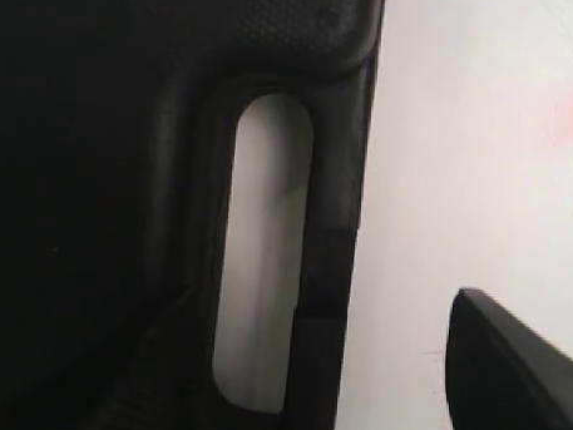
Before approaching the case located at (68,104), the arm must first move 0.057 metres to the left and 0.043 metres up.
